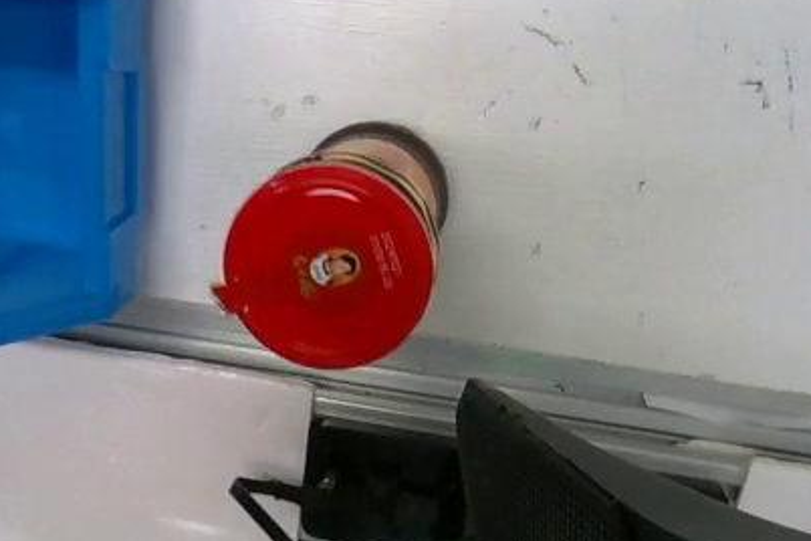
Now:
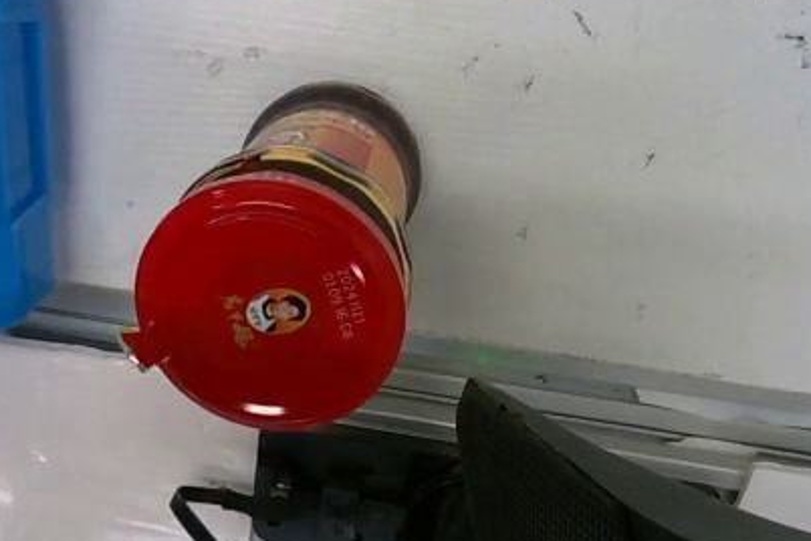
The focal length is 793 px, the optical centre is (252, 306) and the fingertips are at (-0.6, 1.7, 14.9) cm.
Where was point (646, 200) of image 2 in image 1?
[640, 221]
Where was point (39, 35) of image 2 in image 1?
[137, 84]
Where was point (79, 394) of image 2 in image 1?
[149, 398]
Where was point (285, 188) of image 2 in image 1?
[340, 172]
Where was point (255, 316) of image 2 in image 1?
[317, 272]
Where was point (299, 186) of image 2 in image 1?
[351, 170]
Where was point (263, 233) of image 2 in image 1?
[323, 204]
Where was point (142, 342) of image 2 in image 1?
[228, 294]
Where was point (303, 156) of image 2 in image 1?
[353, 156]
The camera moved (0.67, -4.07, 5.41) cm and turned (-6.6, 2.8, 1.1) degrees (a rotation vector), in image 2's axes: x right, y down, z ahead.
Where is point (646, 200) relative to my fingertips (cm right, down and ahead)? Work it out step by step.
Same point in image 1: (640, 221)
Lens distortion: small
Corrected for the turn = (640, 221) rotated by (6.6, -2.8, -1.1) degrees = (597, 123)
Shift in y = 123 - 200 = -77 px
Pixels from centre = 123 - 306 = -183 px
Depth = (focal length * move down - pixels from centre * move ahead) / shift = (793 * (-4.07) - (-183) * 5.41) / (-77) = (-3227.51 - (-990.03)) / (-77) = -2237.48 / (-77) = 29.1 cm
Right of the camera = (x - centre x) * depth / focal length = (646 - 252) * 29.1 / 793 = 14.5 cm
Down from the camera = (y - centre y) * depth / focal length = (200 - 306) * 29.1 / 793 = -3.9 cm
Offset = (right, down, depth) - fingertips = (14.5, -3.9, 29.1) - (-0.6, 1.7, 14.9) = (15.1, -5.6, 14.2) cm
Between the fingers? no
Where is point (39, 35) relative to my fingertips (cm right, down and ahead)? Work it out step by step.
Same point in image 1: (137, 84)
Lens distortion: small
Corrected for the turn = (137, 84) rotated by (6.6, -2.8, -1.1) degrees = (86, -18)
Shift in y = -18 - 35 = -53 px
Pixels from centre = -18 - 306 = -324 px
Depth = (focal length * move down - pixels from centre * move ahead) / shift = (793 * (-4.07) - (-324) * 5.41) / (-53) = (-3227.51 - (-1752.84)) / (-53) = -1474.67 / (-53) = 27.8 cm
Right of the camera = (x - centre x) * depth / focal length = (39 - 252) * 27.8 / 793 = -7.5 cm
Down from the camera = (y - centre y) * depth / focal length = (35 - 306) * 27.8 / 793 = -9.5 cm
Offset = (right, down, depth) - fingertips = (-7.5, -9.5, 27.8) - (-0.6, 1.7, 14.9) = (-6.9, -11.2, 12.9) cm
Between the fingers? no
